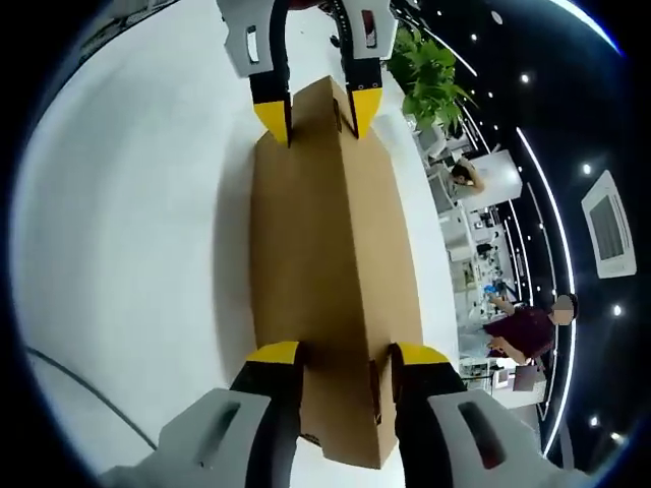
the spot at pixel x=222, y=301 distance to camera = 14.7 cm
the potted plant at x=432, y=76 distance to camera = 37.5 cm
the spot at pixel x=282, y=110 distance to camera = 12.0 cm
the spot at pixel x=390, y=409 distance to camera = 9.4 cm
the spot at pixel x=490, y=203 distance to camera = 420.9 cm
